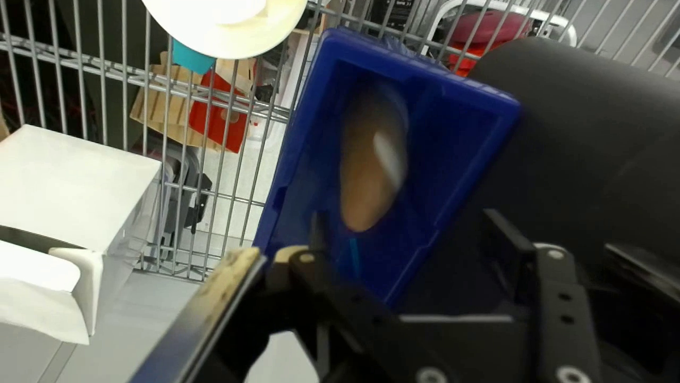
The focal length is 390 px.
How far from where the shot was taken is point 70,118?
0.422 metres

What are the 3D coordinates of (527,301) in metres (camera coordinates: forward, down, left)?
(0.131, 0.037, -0.063)

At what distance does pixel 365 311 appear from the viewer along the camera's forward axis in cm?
9.0

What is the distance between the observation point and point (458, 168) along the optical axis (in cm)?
27.6

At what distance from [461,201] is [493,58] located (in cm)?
14.1

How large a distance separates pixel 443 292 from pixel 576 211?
12.0cm

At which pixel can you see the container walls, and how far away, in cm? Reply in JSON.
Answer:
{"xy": [452, 125], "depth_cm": 29.1}

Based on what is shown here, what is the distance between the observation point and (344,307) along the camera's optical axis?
0.091 m

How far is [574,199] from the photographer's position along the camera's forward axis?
0.197 metres

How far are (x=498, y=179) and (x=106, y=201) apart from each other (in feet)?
1.105

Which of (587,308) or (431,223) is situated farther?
(431,223)

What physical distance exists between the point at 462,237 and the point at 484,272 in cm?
3.6

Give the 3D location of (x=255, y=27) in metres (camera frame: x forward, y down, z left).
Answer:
(0.308, -0.129, 0.066)

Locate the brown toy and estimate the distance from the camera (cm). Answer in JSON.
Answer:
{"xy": [368, 176], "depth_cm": 27.8}

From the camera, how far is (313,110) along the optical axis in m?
0.250

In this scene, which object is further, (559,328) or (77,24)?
(77,24)

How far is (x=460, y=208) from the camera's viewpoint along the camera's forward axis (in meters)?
0.287

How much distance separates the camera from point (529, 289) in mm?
130

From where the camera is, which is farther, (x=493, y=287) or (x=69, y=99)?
(x=69, y=99)
